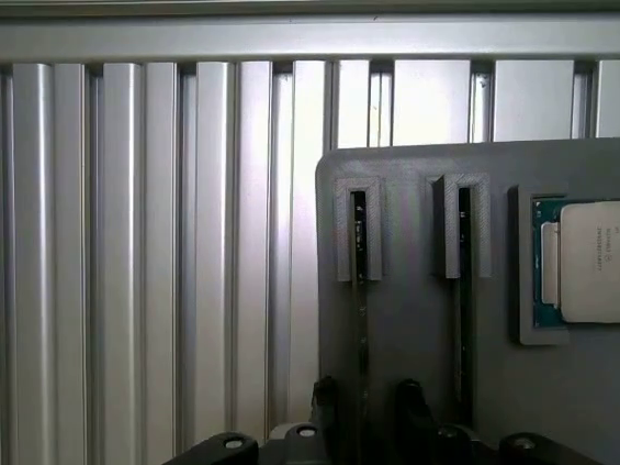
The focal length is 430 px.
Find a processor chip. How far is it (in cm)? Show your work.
Pixel: (615, 242)
Endpoints: (616, 201), (616, 322)
Apparent size = 322 - 201 = 121 px
Real size ≈ 4.2 cm
Distance from the camera = focal length * real size / apparent size = 430 * 4.2 / 121 = 14.9 cm
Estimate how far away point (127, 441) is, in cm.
18.6
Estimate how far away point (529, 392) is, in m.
0.165
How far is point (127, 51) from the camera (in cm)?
17.9
